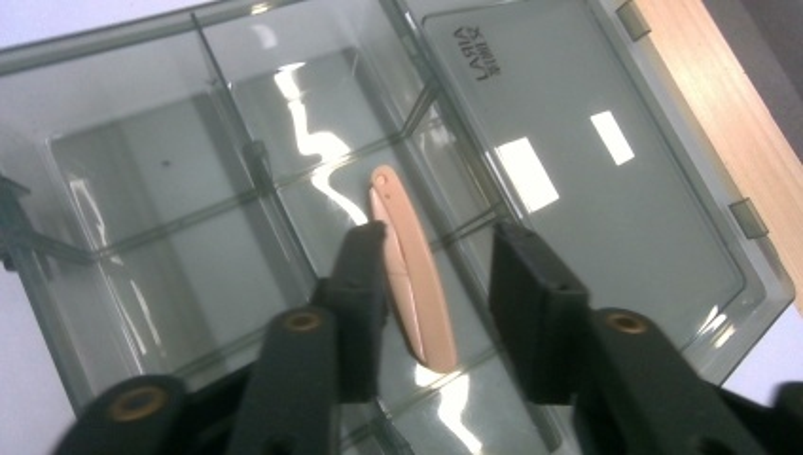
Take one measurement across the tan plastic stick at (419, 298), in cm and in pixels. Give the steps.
Physical size: about 8.0 cm
Edges: (384, 165), (438, 371)
Size in pixels = sqrt((438 - 384)^2 + (371 - 165)^2) = 213 px
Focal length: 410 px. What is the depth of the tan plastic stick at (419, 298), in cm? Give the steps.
Depth = focal length * physical size / size in pixels = 410 * 8.0 / 213 = 15.4 cm
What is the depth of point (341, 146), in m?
0.167
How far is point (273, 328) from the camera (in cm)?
6.7
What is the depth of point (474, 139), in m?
0.143
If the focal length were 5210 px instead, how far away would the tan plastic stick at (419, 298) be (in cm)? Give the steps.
Depth = focal length * physical size / size in pixels = 5210 * 8.0 / 213 = 195.7 cm
